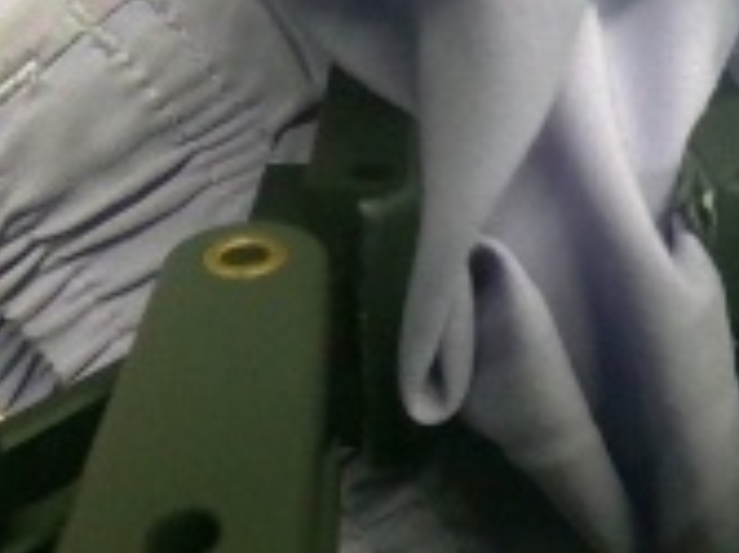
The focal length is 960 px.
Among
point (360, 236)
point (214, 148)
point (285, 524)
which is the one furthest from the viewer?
point (214, 148)

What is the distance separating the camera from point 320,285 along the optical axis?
77 mm

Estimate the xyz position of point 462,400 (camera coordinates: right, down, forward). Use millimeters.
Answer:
(9, 11, 88)

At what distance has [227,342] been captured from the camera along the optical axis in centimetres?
7.1

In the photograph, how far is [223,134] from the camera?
0.360 feet

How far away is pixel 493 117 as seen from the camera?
0.271 ft

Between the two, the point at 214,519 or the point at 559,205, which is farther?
the point at 559,205

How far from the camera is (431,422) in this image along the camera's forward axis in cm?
8.8

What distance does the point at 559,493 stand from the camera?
0.087 m

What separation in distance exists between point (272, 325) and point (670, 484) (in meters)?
0.038

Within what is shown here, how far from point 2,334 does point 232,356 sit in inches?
2.13

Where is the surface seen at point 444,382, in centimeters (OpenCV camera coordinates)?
(0.7, 1.0, 8.8)

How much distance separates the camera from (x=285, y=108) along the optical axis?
0.110 metres

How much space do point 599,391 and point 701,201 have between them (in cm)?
2.0

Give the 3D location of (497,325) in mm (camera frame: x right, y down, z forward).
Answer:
(12, 4, 86)

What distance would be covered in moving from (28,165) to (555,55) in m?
0.060

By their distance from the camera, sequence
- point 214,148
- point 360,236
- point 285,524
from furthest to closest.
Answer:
point 214,148, point 360,236, point 285,524

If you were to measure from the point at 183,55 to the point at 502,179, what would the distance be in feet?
0.146

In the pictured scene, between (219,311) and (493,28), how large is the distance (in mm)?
34

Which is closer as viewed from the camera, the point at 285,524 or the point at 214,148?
the point at 285,524

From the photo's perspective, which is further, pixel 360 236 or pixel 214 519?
pixel 360 236

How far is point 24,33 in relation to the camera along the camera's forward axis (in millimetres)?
109

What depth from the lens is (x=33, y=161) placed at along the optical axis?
0.109 metres
